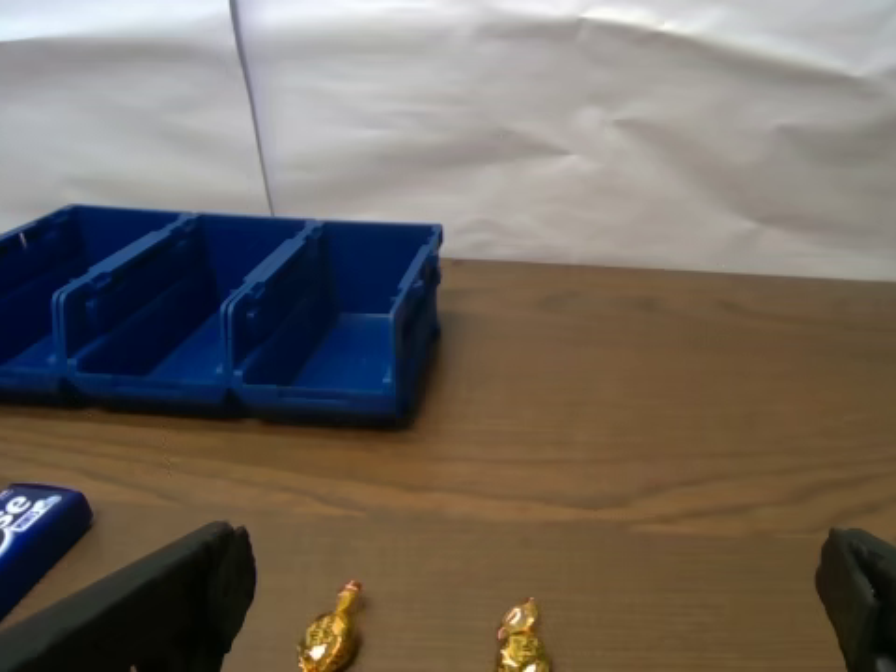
camera depth of the blue pack at (28,525): 11 in
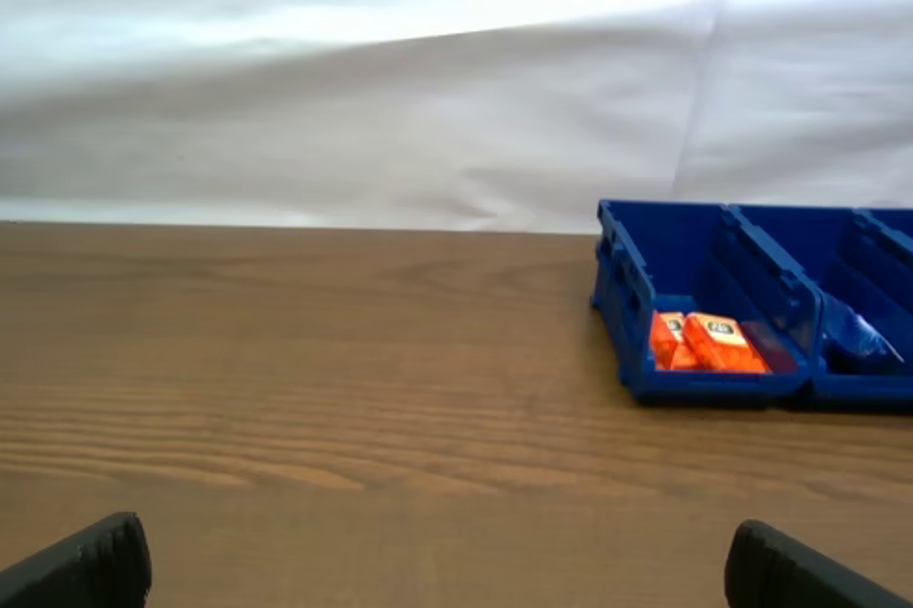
camera depth of the blue packet: 15 in
